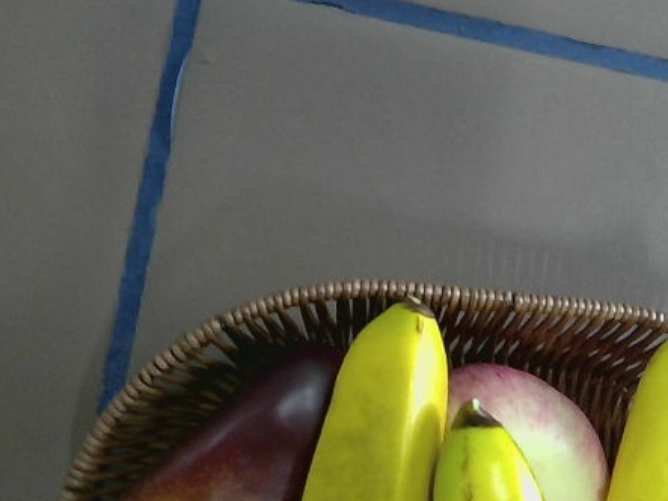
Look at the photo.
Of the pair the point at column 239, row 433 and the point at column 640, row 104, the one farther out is the point at column 640, row 104.
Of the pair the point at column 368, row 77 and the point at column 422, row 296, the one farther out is the point at column 368, row 77.
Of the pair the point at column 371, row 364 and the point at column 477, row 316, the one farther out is the point at column 477, row 316.
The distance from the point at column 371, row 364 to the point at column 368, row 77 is 13.1 centimeters.
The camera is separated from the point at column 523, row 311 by 26.2 centimeters.
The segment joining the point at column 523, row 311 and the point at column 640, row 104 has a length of 11.7 centimeters.
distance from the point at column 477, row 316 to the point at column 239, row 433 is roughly 9.9 centimeters
